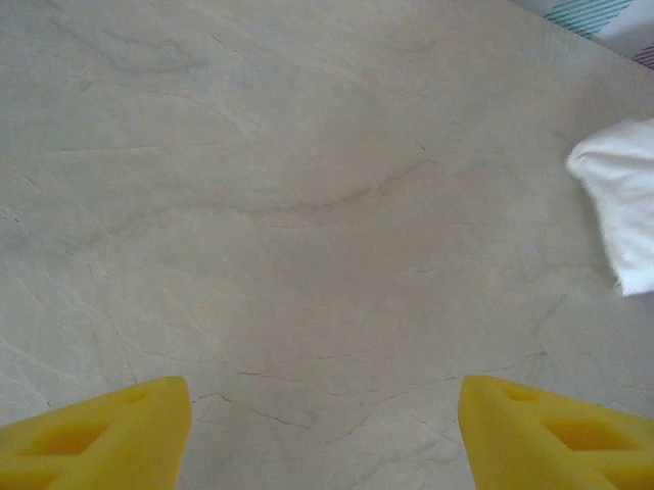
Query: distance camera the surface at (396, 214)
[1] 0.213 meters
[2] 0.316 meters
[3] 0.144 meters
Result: 2
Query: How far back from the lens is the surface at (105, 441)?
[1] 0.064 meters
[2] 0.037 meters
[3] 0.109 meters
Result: 1
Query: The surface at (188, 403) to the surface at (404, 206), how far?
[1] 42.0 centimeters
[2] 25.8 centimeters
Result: 2
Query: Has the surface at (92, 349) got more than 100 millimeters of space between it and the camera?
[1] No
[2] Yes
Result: 2
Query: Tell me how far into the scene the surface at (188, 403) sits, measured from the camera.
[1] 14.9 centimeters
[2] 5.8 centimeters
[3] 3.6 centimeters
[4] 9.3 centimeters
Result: 4
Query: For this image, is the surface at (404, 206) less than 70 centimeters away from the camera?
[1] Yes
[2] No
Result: 1
